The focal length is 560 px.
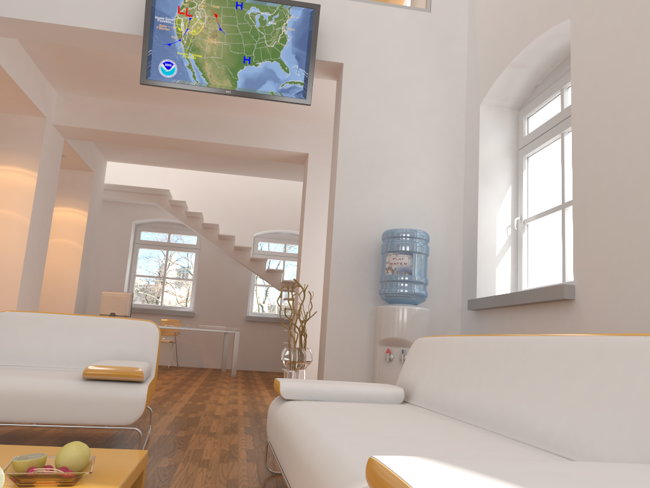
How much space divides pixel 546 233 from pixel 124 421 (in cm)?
350

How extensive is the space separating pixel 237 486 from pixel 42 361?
1.42 m

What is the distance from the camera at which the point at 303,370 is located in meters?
4.67

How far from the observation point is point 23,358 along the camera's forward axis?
3.00 metres

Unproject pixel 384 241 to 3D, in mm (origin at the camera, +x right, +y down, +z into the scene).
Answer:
(467, -22, 4381)

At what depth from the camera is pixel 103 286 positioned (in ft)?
34.1

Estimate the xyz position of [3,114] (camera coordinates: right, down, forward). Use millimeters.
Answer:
(-3758, -1517, 6579)

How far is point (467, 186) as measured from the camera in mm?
4790

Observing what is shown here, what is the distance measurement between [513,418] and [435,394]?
1.97 ft

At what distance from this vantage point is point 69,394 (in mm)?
2501

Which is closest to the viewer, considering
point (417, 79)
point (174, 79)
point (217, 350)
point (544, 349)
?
point (544, 349)

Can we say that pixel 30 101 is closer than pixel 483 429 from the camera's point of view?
No

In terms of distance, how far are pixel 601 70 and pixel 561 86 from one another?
105 centimetres

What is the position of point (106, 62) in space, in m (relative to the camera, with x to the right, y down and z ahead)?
(-2.34, -1.94, 6.03)

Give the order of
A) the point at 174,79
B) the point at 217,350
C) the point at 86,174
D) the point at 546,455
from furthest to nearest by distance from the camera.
the point at 217,350
the point at 86,174
the point at 174,79
the point at 546,455

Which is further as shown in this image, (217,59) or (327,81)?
(327,81)

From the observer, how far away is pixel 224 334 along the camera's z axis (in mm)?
9701

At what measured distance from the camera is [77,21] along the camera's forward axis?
459 centimetres

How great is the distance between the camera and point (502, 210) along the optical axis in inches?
179

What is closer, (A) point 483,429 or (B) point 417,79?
(A) point 483,429

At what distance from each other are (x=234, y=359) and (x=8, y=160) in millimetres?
4154

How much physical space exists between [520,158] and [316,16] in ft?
6.70

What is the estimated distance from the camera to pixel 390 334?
4138 millimetres
